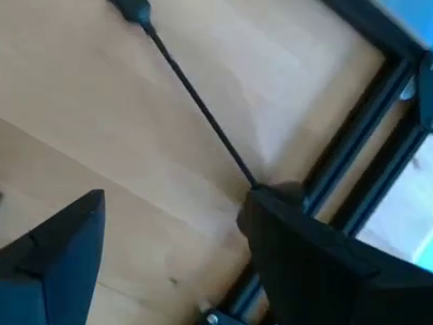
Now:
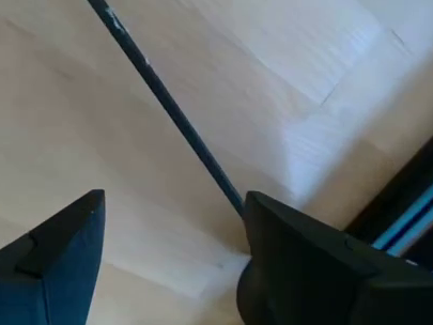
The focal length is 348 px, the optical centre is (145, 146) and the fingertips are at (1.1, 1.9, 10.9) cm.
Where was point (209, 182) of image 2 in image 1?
[216, 150]
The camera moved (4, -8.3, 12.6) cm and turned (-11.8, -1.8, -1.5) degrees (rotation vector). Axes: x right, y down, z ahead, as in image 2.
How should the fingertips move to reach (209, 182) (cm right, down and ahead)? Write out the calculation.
Same point in image 1: (216, 150)
Lens distortion: small
Without the rotation = (216, 150) rotated by (11.8, 1.8, 1.5) degrees = (230, 79)
Shift in y = 79 - 182 = -103 px
Pixels from centre = 79 - 146 = -67 px
Depth = (focal length × move down - pixels from centre × move ahead) / shift = (348 × (-8.3) - (-67) × 12.6) / (-103) = (-2888.4 - (-844.2)) / (-103) = -2044.2 / (-103) = 19.8 cm
Right of the camera = (x - centre x) × depth / focal length = (209 - 145) × 19.8 / 348 = 3.6 cm
Down from the camera = (y - centre y) × depth / focal length = (182 - 146) × 19.8 / 348 = 2.0 cm
Offset = (right, down, depth) - fingertips = (3.6, 2.0, 19.8) - (1.1, 1.9, 10.9) = (2.5, 0.1, 8.9) cm
Is that point where the fingertips would close? no
